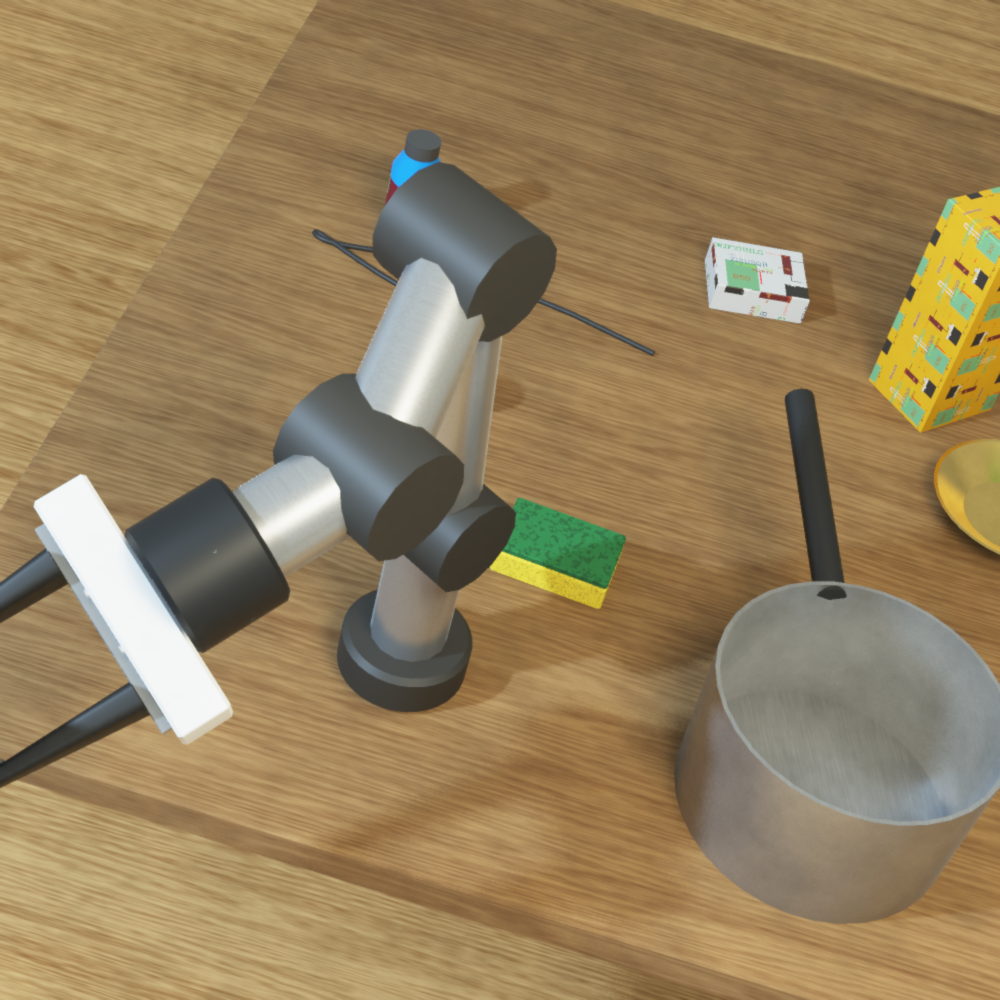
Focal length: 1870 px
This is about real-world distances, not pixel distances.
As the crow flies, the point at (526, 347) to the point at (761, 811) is 0.5 m.
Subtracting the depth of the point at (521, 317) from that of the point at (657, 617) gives 0.3 m.
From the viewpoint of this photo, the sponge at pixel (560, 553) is 1.4 m away.
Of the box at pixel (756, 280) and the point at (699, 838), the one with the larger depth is the box at pixel (756, 280).
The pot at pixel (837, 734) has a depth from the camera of 1.3 m.
